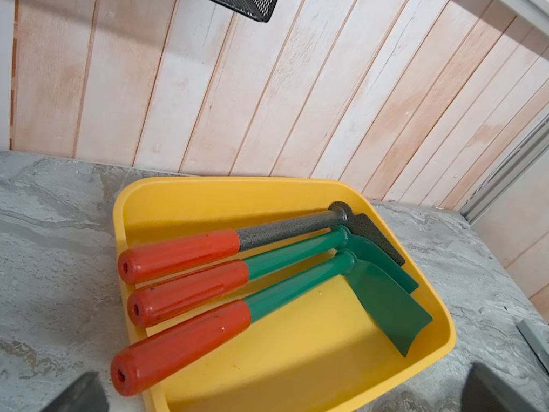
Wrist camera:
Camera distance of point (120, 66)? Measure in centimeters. Depth: 40.4 centimeters.
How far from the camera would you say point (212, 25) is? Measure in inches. It's roughly 16.0 inches from the lens.
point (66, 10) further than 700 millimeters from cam no
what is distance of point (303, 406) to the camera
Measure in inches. Roughly 14.1 inches from the viewpoint.
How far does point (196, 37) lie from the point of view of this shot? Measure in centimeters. Estimated at 40.9 centimeters.
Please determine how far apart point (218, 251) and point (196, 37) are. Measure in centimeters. Looks like 23.8 centimeters.
